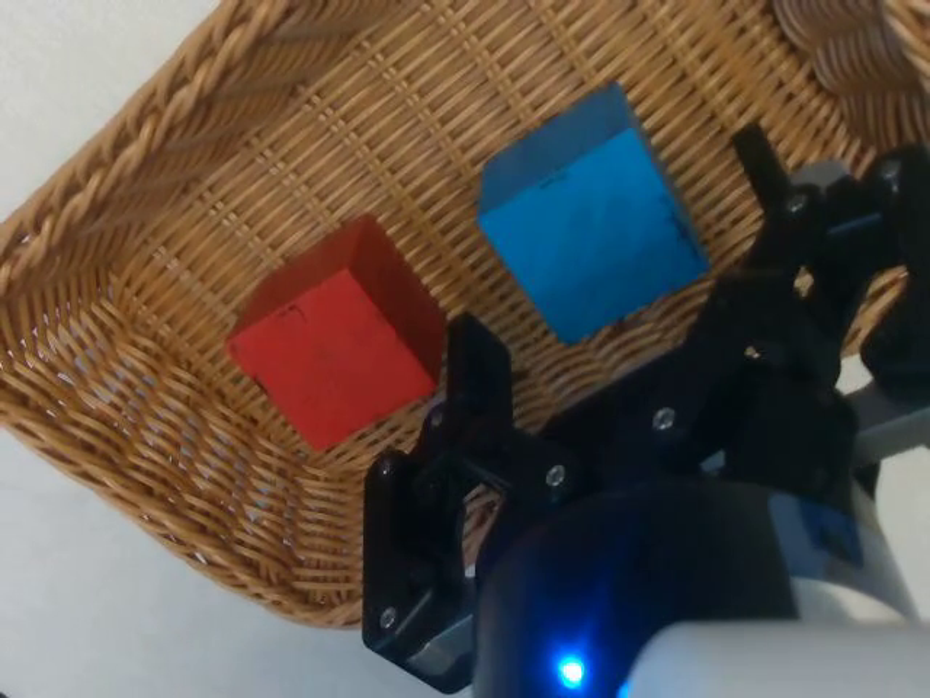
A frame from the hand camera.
Now determine: the blue block at <583, 214> or the wicker basket at <298, 117>, which is farther from the camera?
Answer:
the wicker basket
2 cm of clearance, enough for the blue block at <583, 214>? Yes or no?
Answer:
no
Hey, how wide's the red block at <340, 335> in centimetres?
Answer:
6.6 cm
How far is the wicker basket at <298, 117> located from the red block at <340, 335> in centimetres?
Answer:
7.7 cm
